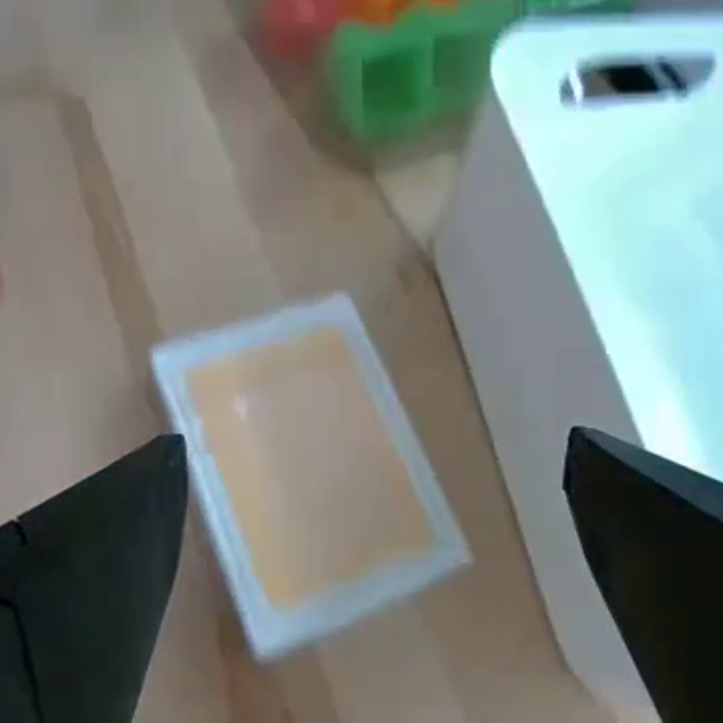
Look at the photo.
From where the picture was taken, the small flat card is about 192 mm away.
At full length, the small flat card measures close to 94 mm.
The small flat card is approximately 67 mm in width.
